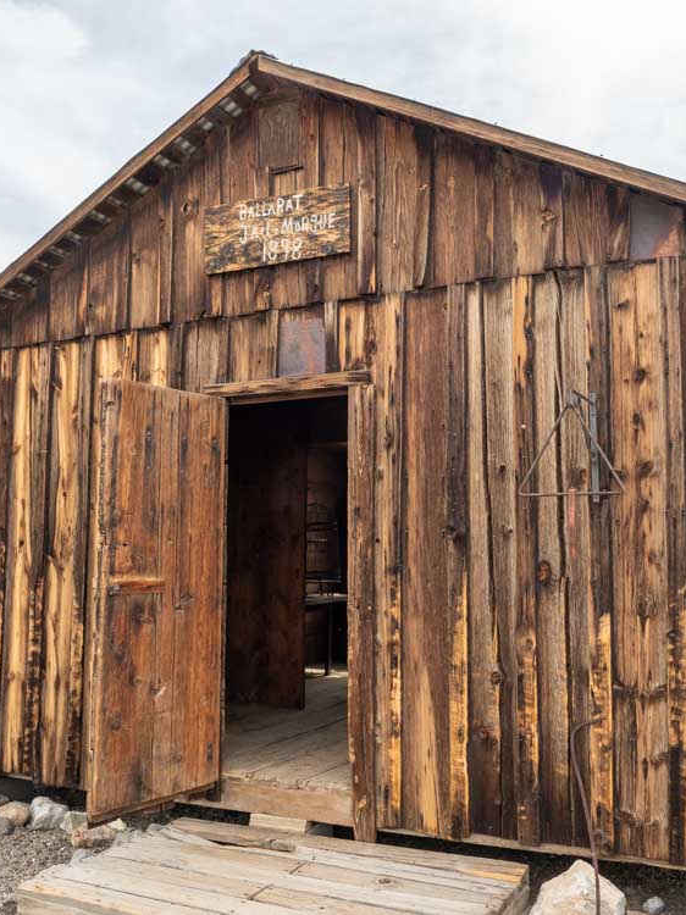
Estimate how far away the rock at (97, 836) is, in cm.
587.5
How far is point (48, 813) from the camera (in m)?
6.406
